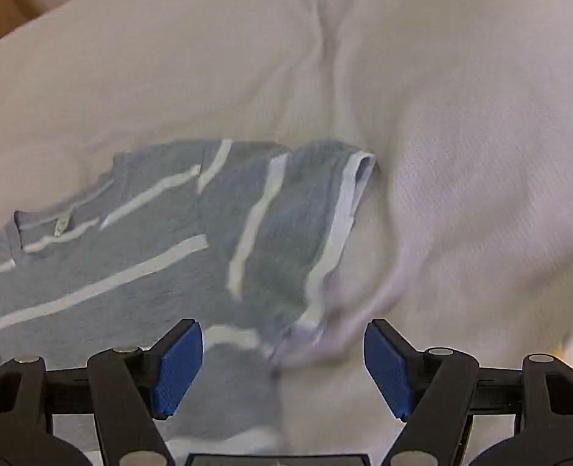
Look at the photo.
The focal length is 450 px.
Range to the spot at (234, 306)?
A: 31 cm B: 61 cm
A

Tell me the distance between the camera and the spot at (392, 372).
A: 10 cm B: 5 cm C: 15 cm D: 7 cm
A

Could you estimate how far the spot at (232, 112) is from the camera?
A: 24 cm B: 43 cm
B

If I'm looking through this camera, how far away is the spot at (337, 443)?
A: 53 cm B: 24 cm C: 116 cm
B

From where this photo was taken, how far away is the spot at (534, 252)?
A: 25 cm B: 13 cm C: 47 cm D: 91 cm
A

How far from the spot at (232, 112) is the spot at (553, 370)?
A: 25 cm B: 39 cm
B

